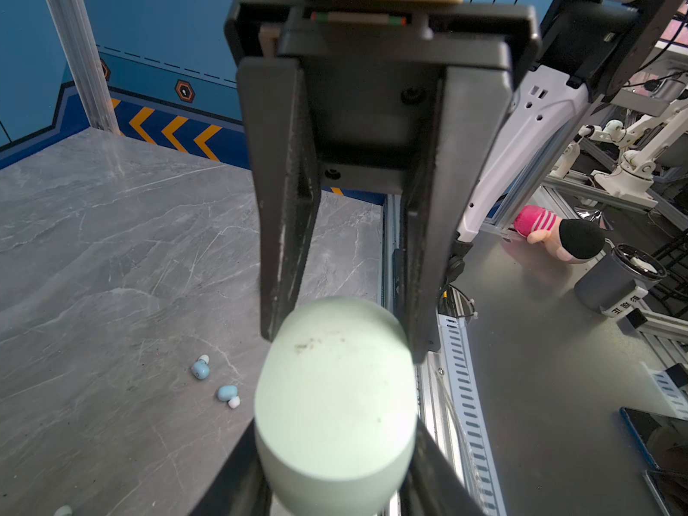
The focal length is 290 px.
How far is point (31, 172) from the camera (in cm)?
53.0
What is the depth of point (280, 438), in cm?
6.1
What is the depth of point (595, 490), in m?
0.348
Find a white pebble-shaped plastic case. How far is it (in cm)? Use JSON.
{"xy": [335, 399], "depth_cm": 6.7}
